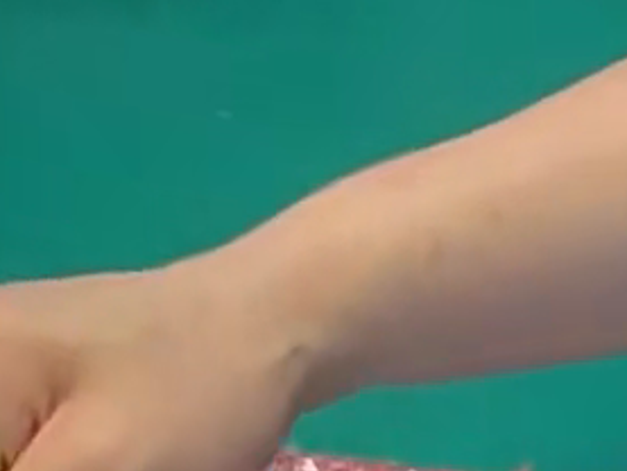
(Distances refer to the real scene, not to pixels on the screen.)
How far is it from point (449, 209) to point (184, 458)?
8.4 centimetres

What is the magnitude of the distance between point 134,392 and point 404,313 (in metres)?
0.064

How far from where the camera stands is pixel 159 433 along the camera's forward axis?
0.251m

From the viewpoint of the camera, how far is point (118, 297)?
26.8cm

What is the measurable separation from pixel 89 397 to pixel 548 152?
0.123m

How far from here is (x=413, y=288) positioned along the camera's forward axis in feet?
0.948

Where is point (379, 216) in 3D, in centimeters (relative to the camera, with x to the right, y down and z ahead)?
(1.4, -0.4, 29.3)

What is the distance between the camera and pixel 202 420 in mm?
256

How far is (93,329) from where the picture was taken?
26.0cm

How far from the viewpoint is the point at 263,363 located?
0.882 feet

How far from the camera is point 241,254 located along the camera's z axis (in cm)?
28.8

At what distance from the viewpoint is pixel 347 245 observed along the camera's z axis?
290 mm

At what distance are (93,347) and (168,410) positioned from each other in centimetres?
1.9

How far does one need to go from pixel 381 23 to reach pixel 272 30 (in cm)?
5.2

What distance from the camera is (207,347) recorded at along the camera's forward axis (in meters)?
0.266

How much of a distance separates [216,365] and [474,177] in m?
0.077

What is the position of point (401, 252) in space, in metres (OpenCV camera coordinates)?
(0.018, 0.004, 0.290)

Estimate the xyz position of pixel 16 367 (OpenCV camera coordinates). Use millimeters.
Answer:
(-54, 24, 251)
